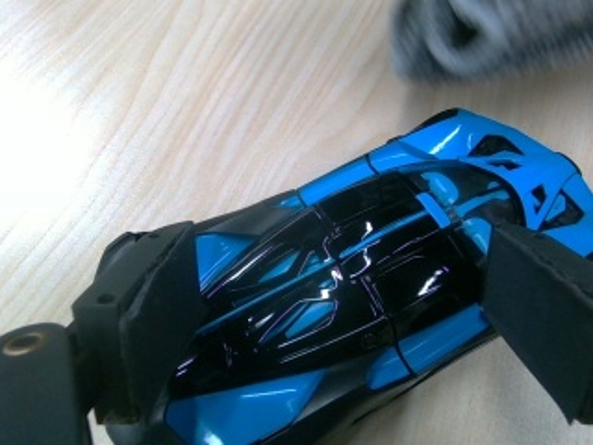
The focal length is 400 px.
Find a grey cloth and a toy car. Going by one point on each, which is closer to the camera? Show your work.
Grey cloth: pixel (462, 39), depth ≈ 13.9 cm
Toy car: pixel (341, 271), depth ≈ 9.1 cm
Depths: 9.1 < 13.9
Closer to the camera: toy car
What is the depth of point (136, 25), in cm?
20.8
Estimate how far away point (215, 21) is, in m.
0.21
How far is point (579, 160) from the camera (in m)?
0.15
